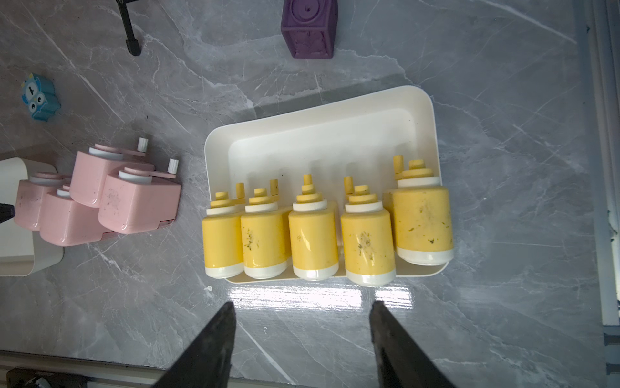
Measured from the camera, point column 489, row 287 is 9.7 inches away.
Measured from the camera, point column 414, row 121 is 10.2 inches away.
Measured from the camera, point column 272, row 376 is 12.1 inches away.
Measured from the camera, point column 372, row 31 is 10.8 inches away.
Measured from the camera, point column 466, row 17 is 9.8 inches away.
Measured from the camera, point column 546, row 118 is 9.2 inches away.
